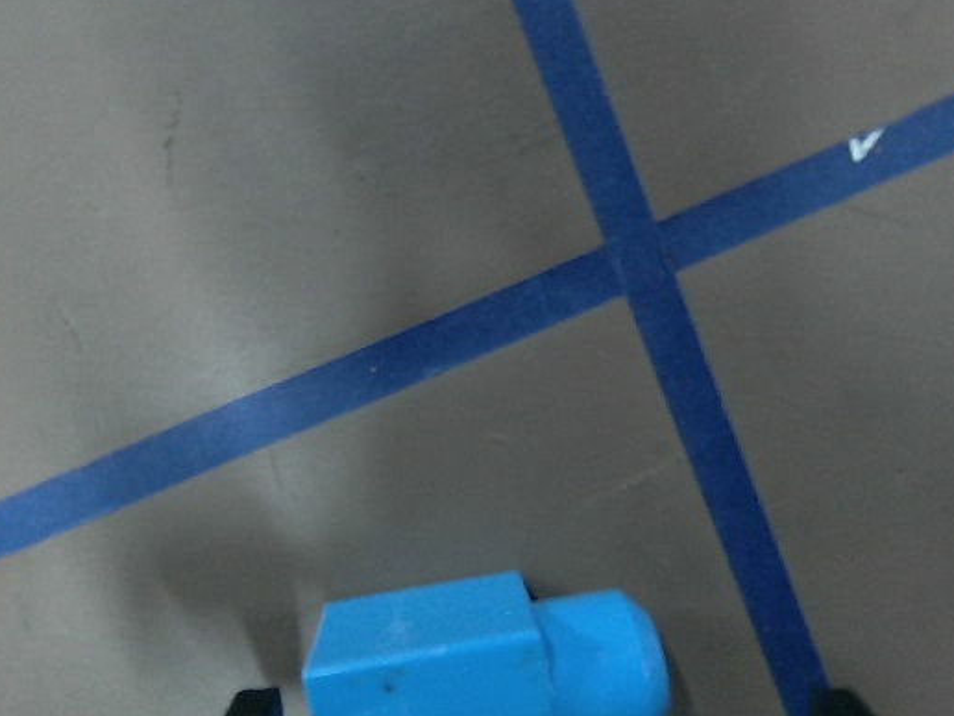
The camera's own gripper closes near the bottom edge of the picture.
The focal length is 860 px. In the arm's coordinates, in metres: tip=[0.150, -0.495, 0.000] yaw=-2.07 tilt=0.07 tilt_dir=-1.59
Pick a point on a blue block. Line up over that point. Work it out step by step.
Blue block: pixel (455, 692)
Spot straight below the gripper: (550, 703)
Offset right in the picture ≈ -0.017 m
Offset up in the picture ≈ 0.013 m
Picture right, in the arm's axes = (cos(yaw), sin(yaw)) = (cos(-2.07), sin(-2.07)) = (-0.479, -0.878)
Picture up, in the arm's axes = (-sin(yaw), cos(yaw)) = (0.878, -0.479)
Move = offset right · picture right + offset up · picture up = -0.017 · (-0.479, -0.878) + 0.013 · (0.878, -0.479) = (0.020, 0.009) m
New position = tip + move = (0.150, -0.495) + (0.020, 0.009) = (0.170, -0.486) m
Distance to move = √(0.020² + 0.009²) = 0.022 m
Lined up before the move (within 0.02 m)? 0.022 ≥ 0.02, so no
